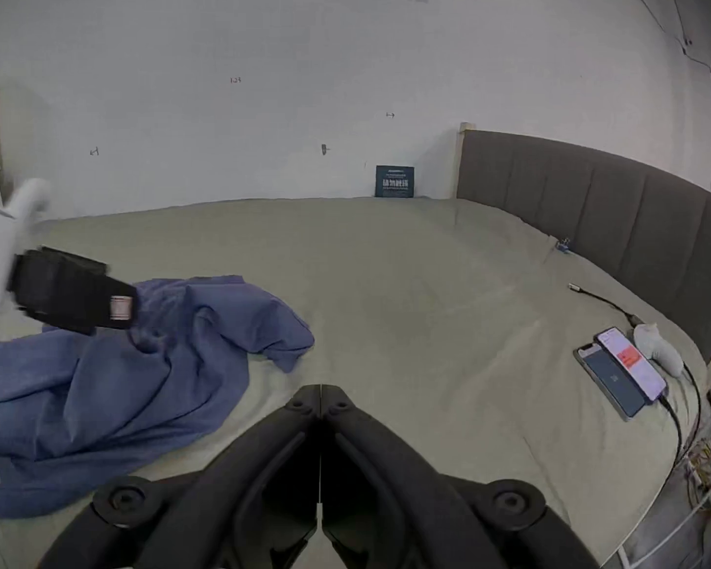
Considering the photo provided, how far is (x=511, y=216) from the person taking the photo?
0.790 m

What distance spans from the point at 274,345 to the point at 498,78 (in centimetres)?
147.8

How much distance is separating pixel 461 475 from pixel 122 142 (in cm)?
133.4

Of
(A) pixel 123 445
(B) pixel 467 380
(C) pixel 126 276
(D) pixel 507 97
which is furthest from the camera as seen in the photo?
(D) pixel 507 97

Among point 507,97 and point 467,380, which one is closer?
point 467,380

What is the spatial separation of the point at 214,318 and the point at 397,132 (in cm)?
105.9

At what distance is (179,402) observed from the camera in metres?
0.201

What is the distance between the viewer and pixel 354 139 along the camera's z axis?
99.9 centimetres

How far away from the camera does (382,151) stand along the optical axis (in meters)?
1.053

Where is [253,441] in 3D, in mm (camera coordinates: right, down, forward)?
(-28, 46, 69)

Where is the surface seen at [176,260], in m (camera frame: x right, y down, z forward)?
(-0.356, -0.043, 0.476)

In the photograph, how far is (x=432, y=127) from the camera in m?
1.045

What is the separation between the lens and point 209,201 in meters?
0.956

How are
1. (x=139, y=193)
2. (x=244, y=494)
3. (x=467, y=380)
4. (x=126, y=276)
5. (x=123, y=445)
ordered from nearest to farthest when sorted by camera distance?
(x=244, y=494), (x=123, y=445), (x=467, y=380), (x=126, y=276), (x=139, y=193)

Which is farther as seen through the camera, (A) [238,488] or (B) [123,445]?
(B) [123,445]

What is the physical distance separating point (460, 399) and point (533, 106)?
5.179 ft

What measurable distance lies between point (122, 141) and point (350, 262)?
104.4 cm

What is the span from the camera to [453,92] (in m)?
0.982

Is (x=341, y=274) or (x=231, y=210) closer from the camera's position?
(x=341, y=274)

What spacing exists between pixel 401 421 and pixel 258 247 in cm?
45.2

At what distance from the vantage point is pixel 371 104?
0.943m

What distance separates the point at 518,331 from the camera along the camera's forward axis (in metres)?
0.372

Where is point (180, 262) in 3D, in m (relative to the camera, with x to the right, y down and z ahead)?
(-0.339, -0.038, 0.469)
